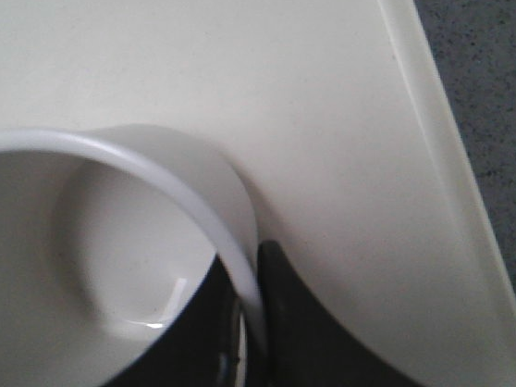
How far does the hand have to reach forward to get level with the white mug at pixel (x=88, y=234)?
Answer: 5.3 centimetres forward.
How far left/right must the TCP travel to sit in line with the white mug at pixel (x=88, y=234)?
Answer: Approximately 6.2 centimetres to the left.
